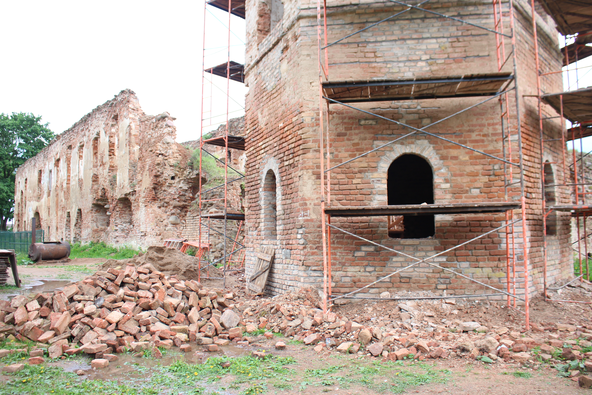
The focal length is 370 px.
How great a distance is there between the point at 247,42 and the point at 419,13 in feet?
15.8

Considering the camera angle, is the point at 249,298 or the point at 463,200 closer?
the point at 463,200

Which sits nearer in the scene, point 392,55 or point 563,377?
point 563,377

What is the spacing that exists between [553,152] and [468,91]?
3.60 metres

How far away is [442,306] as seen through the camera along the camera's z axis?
6.71 m

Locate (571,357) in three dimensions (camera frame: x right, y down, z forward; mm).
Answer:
(3470, 2017, 4715)

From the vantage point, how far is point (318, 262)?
24.3ft

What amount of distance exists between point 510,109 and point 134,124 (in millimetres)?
17600

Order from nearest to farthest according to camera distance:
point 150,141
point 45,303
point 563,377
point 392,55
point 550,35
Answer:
point 563,377 < point 45,303 < point 392,55 < point 550,35 < point 150,141

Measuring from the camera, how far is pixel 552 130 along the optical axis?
8.82 meters

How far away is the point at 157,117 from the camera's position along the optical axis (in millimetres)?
17453

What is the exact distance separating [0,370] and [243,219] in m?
7.78

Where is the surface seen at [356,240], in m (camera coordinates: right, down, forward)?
(1.16, 0.84, 7.25)

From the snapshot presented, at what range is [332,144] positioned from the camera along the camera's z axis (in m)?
7.42

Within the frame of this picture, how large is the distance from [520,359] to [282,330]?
3.52 m

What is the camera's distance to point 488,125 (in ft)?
23.9

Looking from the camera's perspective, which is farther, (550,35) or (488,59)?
(550,35)

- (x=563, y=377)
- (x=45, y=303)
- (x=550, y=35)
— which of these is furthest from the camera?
(x=550, y=35)

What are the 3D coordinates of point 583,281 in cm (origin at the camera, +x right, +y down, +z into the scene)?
(697, 203, 906)

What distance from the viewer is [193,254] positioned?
14734 mm

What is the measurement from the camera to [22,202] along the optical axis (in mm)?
36281

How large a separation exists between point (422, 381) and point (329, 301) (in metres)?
2.59

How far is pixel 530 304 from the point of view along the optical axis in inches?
282
